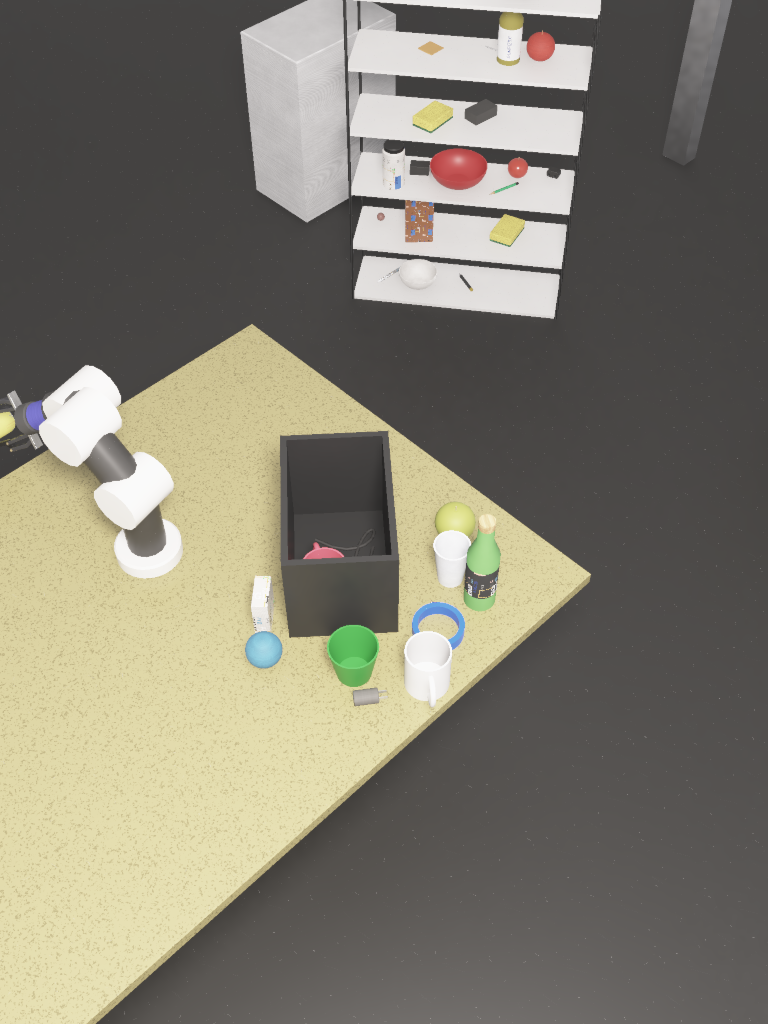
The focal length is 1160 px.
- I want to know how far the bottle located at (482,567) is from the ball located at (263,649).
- 41 centimeters
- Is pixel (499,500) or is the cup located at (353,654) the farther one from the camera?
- Pixel (499,500)
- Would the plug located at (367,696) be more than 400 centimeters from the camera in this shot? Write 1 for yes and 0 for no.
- 0
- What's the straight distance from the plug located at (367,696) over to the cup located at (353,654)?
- 10 centimeters
